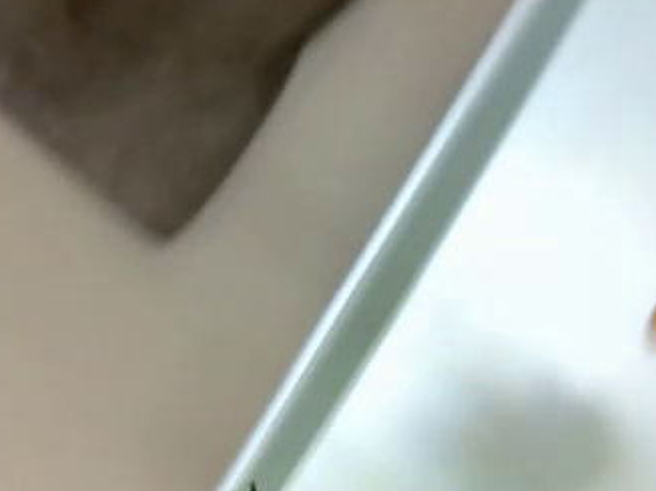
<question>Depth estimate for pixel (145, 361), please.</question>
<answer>0.249 meters</answer>
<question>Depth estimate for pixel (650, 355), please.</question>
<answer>0.221 meters</answer>
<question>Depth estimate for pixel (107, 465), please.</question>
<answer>0.249 meters</answer>
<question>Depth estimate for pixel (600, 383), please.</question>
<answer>0.223 meters</answer>
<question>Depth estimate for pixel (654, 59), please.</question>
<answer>0.228 meters</answer>
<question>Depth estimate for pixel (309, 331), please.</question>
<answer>0.239 meters</answer>
